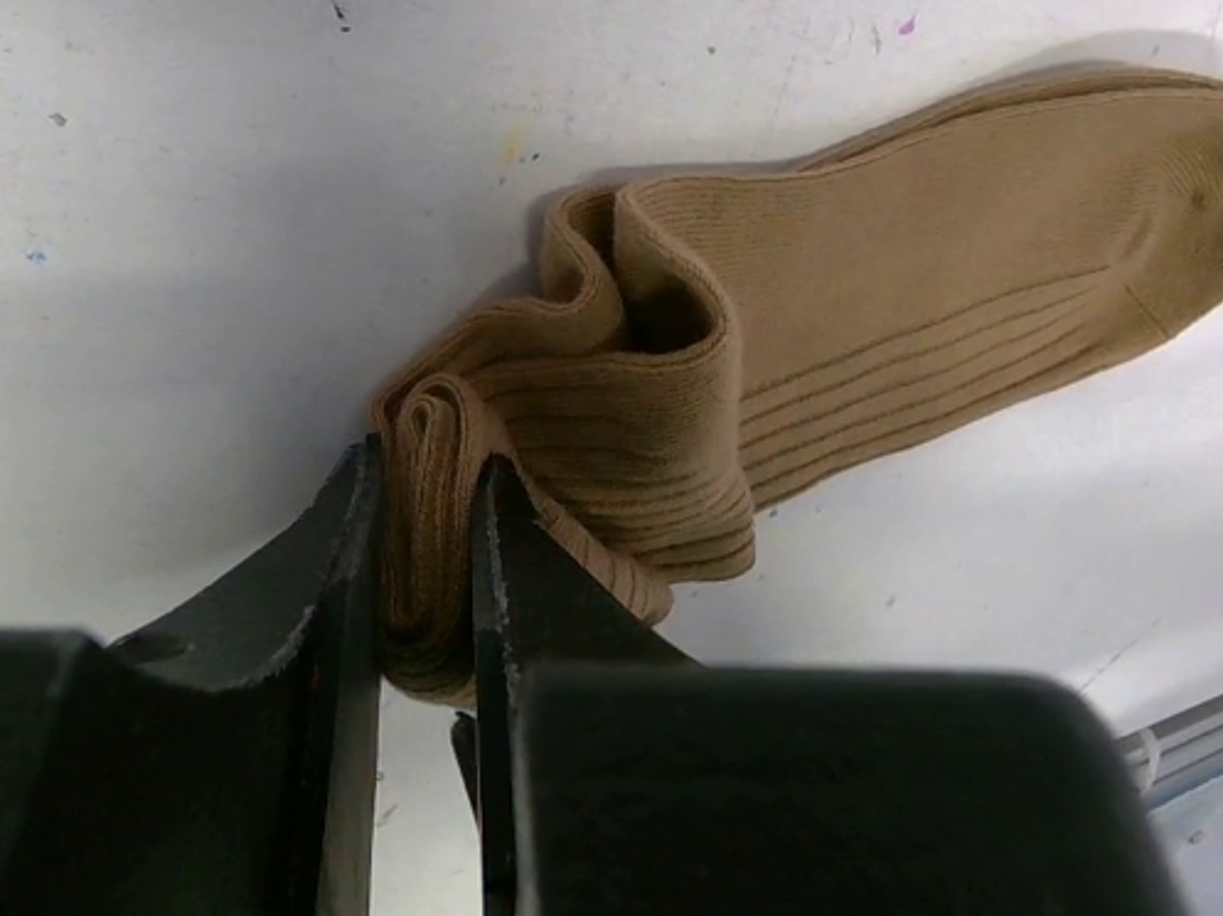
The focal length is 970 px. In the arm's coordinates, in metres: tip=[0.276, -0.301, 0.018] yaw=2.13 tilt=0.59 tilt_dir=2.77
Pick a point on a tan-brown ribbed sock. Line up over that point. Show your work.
Tan-brown ribbed sock: at (722, 400)
Spot straight below the gripper: (438, 472)
Gap right in the picture ≈ 0.038 m
Gap up in the picture ≈ 0.012 m
Picture right, in the arm's axes = (cos(yaw), sin(yaw)) = (cos(2.13), sin(2.13)) = (-0.531, 0.848)
Picture up, in the arm's axes = (-sin(yaw), cos(yaw)) = (-0.848, -0.531)
Move = gap right · picture right + gap up · picture up = 0.038 · (-0.531, 0.848) + 0.012 · (-0.848, -0.531) = (-0.030, 0.026) m
Target = tip + move = (0.276, -0.301) + (-0.030, 0.026) = (0.246, -0.275) m
Distance to move = √((-0.030)² + 0.026²) = 0.040 m
Already lined up (within 0.02 m)? 0.040 ≥ 0.02, so no
